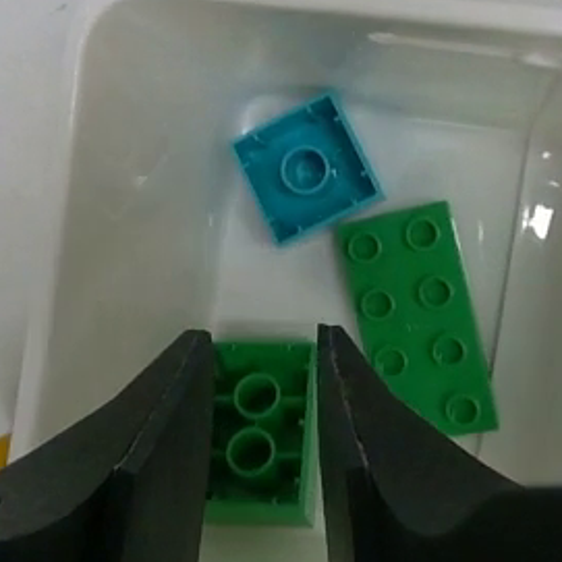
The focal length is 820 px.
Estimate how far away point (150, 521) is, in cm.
9.0
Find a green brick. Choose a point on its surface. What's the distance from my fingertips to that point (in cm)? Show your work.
Where the fingertips would meet: pixel (263, 346), depth ≈ 14.9 cm
Green brick: pixel (262, 453), depth ≈ 22.3 cm
Forward = object depth - fingertip depth = 22.3 - 14.9 = 7.4 cm
Right of the fingertips ≈ -0.3 cm
Down from the fingertips ≈ 3.9 cm
Total distance = √(forward² + right² + down²) = √(7.4² + (-0.3)² + 3.9²) = 8.4 cm
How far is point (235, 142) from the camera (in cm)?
22.7
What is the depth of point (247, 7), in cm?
15.5
